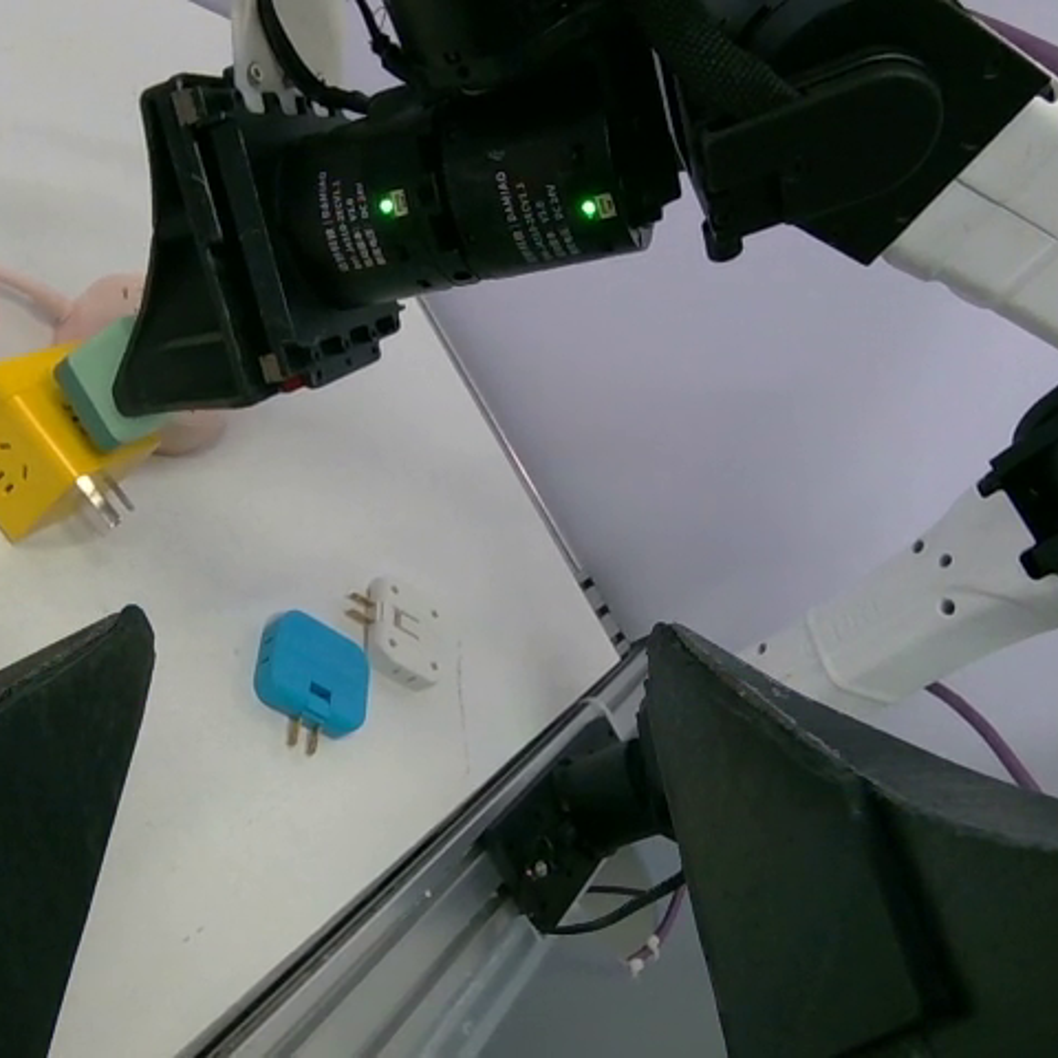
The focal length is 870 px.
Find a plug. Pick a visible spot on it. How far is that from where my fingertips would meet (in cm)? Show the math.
Where the fingertips would meet: pixel (396, 637), depth: about 14.9 cm
Plug: pixel (314, 673), depth: about 45.9 cm
Forward = object depth - fingertip depth = 45.9 - 14.9 = 31.0 cm
Right of the fingertips: about -5.6 cm
Down from the fingertips: about 5.6 cm
Total distance = sqrt(forward^2 + right^2 + down^2) = sqrt(31.0^2 + (-5.6)^2 + 5.6^2) = 32.0 cm
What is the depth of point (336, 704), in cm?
46.0
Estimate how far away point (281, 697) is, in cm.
44.1
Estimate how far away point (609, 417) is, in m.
0.824
